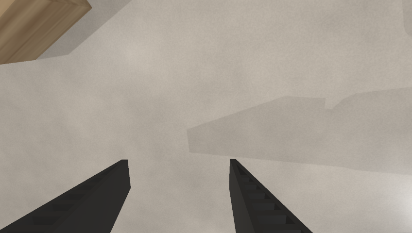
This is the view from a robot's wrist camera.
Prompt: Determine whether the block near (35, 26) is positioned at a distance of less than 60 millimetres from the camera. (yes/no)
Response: No

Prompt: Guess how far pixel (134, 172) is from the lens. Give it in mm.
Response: 149 millimetres

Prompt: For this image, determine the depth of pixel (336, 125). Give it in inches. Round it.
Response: 4 inches

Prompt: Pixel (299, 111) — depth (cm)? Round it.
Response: 11 centimetres

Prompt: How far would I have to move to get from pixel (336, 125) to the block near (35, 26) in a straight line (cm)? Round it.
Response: 16 centimetres

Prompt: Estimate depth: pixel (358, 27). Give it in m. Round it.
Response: 0.10 metres

